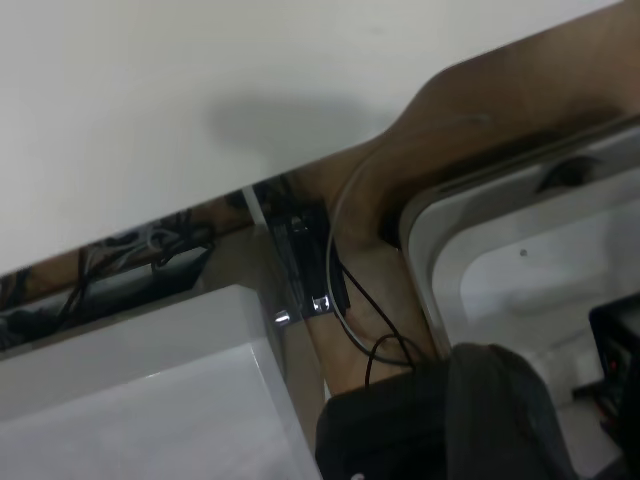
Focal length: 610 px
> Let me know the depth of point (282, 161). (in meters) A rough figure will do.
0.39m
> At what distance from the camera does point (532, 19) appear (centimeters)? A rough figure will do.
38cm
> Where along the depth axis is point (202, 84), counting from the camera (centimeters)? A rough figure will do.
38cm
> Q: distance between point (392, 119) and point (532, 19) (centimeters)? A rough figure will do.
10cm
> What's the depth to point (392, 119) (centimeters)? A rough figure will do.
39cm
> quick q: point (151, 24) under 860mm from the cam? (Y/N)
Y
